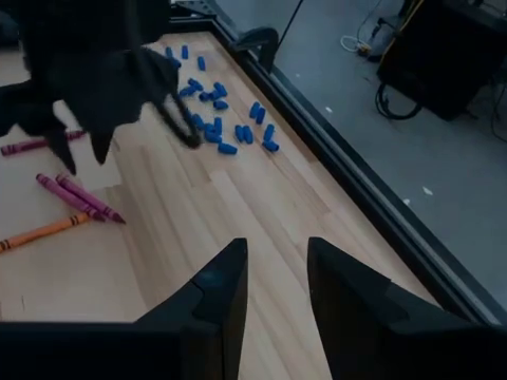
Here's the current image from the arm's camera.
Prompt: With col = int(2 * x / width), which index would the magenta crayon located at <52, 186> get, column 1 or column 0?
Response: Column 0

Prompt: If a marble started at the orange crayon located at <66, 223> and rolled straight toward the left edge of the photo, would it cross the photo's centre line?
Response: No

